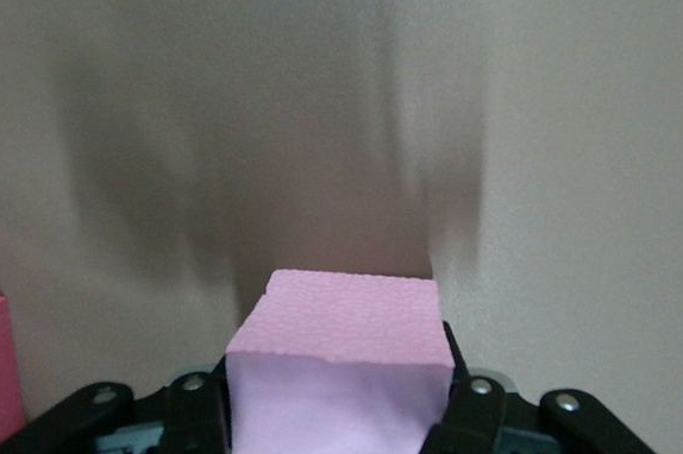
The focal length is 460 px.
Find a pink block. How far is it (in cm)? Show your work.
Position in the image: (342, 364)
Edge pixels: (227, 367), (452, 367)
Size in the image = 452 - 227 = 225 px
True size ~ 5.6 cm
Distance from the camera = focal length * true size / size in the image = 460 * 5.6 / 225 = 11.4 cm
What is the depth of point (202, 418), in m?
0.094
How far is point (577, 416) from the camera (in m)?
0.101
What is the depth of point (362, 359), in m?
0.113
